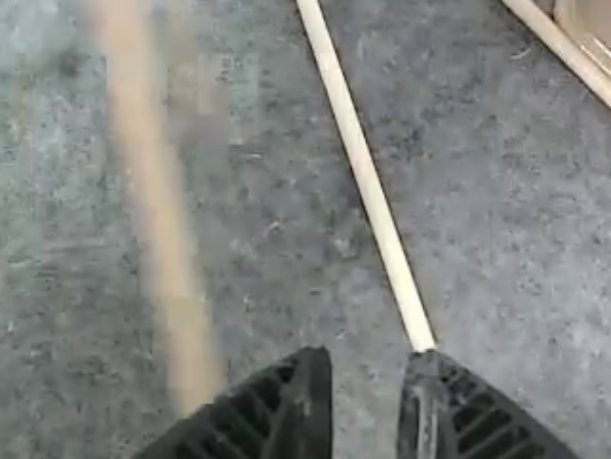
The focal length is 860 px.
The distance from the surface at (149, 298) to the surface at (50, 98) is 5.9 centimeters.
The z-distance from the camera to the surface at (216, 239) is 21.7 centimeters.
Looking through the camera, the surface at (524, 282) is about 21.7 centimeters away.
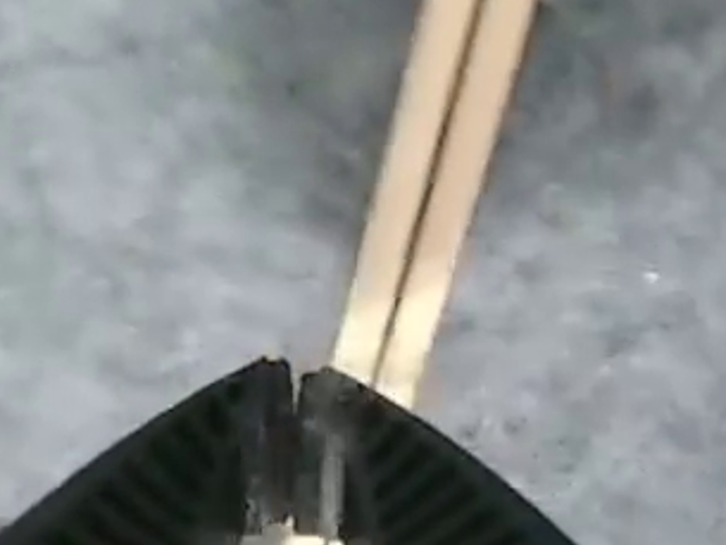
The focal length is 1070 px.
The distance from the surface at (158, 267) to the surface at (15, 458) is 3.9 centimeters.
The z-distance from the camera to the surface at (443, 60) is 13.0 centimeters.
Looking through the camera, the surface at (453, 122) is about 13.3 centimeters away.
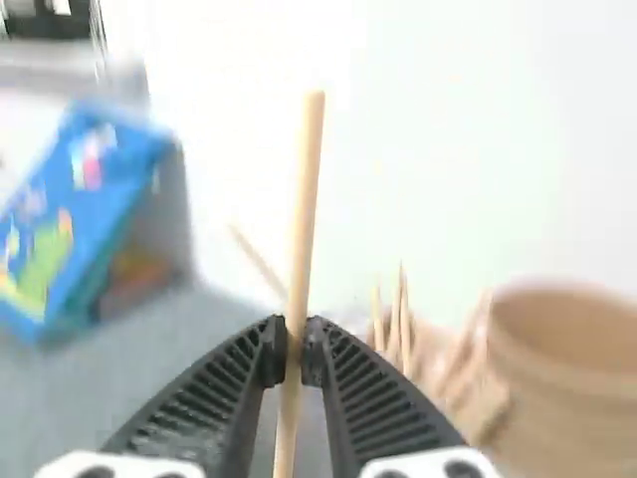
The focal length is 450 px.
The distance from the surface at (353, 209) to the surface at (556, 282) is 19.3 centimeters.
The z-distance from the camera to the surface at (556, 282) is 37.7 centimeters.
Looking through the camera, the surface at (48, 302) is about 48.1 centimeters away.
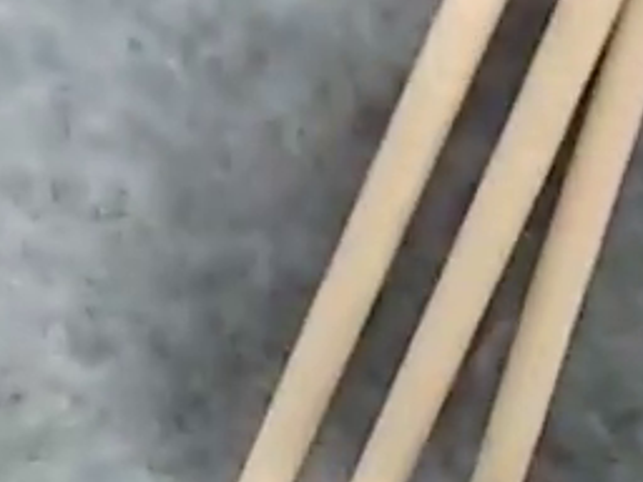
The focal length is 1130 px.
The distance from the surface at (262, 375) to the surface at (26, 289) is 3.0 centimeters.
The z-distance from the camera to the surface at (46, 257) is 13.1 centimeters.
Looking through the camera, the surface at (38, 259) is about 13.1 centimeters away.
